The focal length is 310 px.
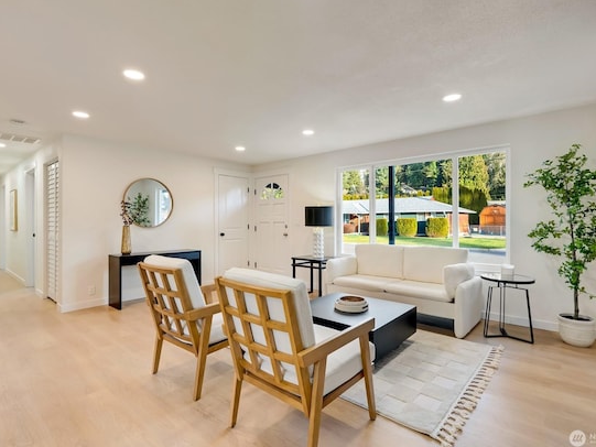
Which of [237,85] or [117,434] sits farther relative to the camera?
[237,85]

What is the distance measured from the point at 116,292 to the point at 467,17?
4.75 m

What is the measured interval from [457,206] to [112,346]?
4.25m

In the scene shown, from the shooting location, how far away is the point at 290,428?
5.97ft

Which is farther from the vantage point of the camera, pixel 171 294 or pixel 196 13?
pixel 171 294

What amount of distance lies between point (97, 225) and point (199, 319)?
3.12 m

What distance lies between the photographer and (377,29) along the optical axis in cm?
187

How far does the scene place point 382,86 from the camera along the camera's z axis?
267 centimetres

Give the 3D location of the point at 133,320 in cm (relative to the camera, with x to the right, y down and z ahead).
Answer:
(-199, 118, 378)

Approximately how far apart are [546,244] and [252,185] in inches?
192

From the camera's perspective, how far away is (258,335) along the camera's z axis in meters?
1.65

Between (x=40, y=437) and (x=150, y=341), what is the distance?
4.50ft

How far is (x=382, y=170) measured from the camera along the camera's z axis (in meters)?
4.79

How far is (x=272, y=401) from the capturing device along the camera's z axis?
2.10 metres

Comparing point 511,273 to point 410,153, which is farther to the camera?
point 410,153

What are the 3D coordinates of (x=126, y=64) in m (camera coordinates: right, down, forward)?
(-1.25, -1.16, 2.27)

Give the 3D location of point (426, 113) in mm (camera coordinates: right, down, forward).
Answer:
(1395, -1186, 3371)

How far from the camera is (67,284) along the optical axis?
13.5ft

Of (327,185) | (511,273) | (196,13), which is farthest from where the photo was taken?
(327,185)

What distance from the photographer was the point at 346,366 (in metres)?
1.72

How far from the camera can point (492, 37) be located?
196cm

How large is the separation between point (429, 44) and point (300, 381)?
85.2 inches

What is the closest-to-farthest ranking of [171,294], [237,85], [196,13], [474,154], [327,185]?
[196,13], [171,294], [237,85], [474,154], [327,185]
